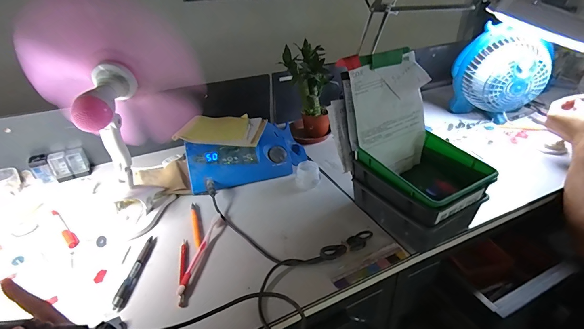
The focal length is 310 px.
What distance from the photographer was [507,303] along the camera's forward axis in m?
0.539

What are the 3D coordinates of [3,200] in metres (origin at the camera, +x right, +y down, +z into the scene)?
(-0.621, 0.077, 0.672)

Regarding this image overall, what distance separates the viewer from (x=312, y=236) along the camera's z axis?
539 millimetres

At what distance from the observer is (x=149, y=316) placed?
0.419 metres

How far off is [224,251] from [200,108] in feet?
1.312

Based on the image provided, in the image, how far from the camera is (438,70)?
113.1 cm

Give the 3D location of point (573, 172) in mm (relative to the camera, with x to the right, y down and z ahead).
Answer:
(565, 17, 626)

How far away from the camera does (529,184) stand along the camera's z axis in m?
0.677

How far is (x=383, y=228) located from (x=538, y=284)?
304mm

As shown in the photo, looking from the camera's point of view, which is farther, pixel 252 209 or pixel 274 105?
pixel 274 105

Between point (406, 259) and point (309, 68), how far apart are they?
489mm

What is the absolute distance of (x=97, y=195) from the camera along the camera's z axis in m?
0.657

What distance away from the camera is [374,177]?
1.704ft

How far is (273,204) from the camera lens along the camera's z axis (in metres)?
0.623

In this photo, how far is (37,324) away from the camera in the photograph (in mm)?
299

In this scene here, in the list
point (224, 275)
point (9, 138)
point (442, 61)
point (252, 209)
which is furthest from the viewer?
point (442, 61)

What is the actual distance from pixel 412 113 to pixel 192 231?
1.475 feet

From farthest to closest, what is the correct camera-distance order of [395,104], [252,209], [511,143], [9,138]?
[511,143], [9,138], [252,209], [395,104]

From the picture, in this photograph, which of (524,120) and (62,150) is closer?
(62,150)

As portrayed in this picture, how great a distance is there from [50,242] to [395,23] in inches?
77.86

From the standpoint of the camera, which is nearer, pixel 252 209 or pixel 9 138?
pixel 252 209

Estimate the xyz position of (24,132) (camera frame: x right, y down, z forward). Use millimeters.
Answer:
(-582, -70, 679)

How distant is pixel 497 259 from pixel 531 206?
125 mm
